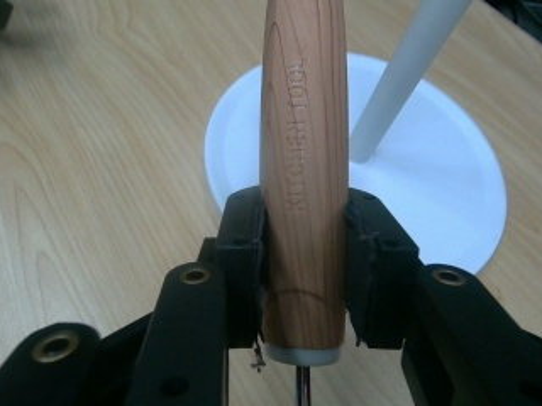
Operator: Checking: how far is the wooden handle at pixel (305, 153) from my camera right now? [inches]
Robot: 4 in
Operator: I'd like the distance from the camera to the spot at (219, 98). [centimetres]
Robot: 28 cm
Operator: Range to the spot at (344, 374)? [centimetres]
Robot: 19 cm
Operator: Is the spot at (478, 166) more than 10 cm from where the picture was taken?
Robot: yes
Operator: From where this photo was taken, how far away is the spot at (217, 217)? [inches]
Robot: 9 in
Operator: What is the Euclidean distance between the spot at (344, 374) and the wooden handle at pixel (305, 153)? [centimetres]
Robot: 15 cm
